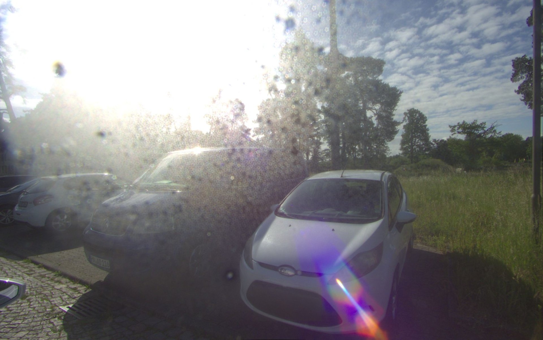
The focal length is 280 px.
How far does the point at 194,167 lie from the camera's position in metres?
5.78

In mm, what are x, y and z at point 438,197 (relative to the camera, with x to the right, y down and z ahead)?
(5911, 756, 9841)

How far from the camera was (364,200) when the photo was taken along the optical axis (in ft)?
16.8

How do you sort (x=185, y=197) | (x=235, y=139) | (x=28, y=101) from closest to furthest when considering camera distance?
(x=185, y=197) → (x=28, y=101) → (x=235, y=139)

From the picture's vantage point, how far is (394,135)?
4277cm

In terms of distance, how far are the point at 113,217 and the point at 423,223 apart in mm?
5959

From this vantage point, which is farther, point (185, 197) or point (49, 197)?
point (49, 197)

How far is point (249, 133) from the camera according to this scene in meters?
60.4

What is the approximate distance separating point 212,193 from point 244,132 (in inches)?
2276

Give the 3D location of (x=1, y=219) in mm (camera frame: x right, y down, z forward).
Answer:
(-8023, 1263, 8252)

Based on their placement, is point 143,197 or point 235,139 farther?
point 235,139

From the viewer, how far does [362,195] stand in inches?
203

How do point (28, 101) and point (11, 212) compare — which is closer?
point (11, 212)

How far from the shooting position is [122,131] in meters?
36.1

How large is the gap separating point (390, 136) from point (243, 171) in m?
42.6

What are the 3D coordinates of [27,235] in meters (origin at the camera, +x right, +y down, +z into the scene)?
(-6.20, 1.46, 7.05)

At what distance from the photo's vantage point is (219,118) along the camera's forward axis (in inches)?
2521

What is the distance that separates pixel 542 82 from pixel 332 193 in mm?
3001

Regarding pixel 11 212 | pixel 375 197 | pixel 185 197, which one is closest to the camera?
pixel 185 197

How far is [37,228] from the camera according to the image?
7.82 meters

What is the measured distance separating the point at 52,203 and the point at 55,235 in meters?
0.78

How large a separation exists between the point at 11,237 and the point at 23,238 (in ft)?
1.38

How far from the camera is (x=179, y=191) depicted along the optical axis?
12.7 feet
